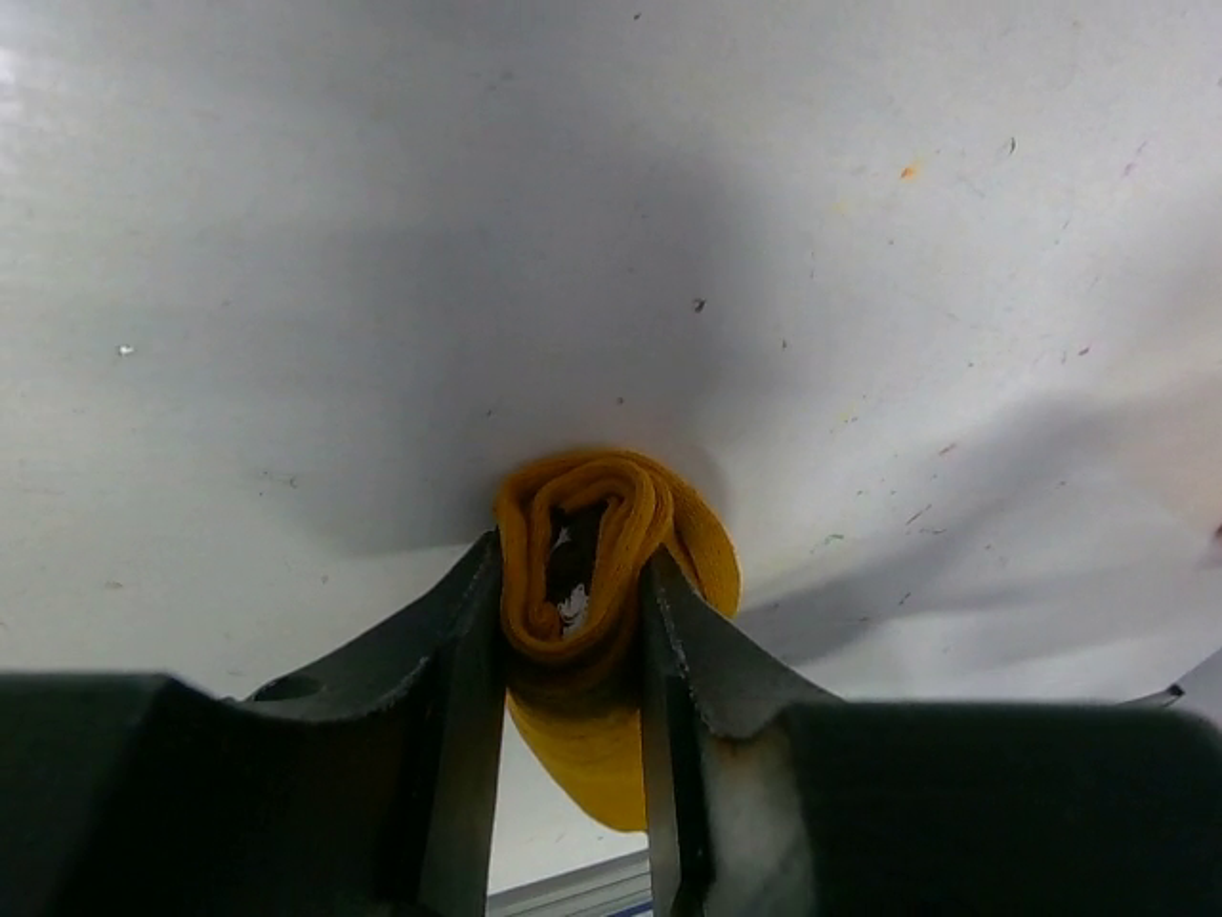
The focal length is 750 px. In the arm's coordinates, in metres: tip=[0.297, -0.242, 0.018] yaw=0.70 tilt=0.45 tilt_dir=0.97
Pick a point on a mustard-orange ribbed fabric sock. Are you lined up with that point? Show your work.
Mustard-orange ribbed fabric sock: at (575, 682)
Where the gripper would land: (578, 552)
Error right in the picture ≈ -0.011 m
Error up in the picture ≈ -0.002 m
Picture right, in the arm's axes = (cos(yaw), sin(yaw)) = (cos(0.70), sin(0.70)) = (0.765, 0.644)
Picture up, in the arm's axes = (-sin(yaw), cos(yaw)) = (-0.644, 0.765)
Move = error right × picture right + error up × picture up = -0.011 × (0.765, 0.644) + (-0.002) × (-0.644, 0.765) = (-0.007, -0.009) m
Target = tip + move = (0.297, -0.242) + (-0.007, -0.009) = (0.290, -0.251) m
Length of the move = √((-0.007)² + (-0.009)²) = 0.011 m
Lined up (within 0.02 m)? 0.011 < 0.02, so yes
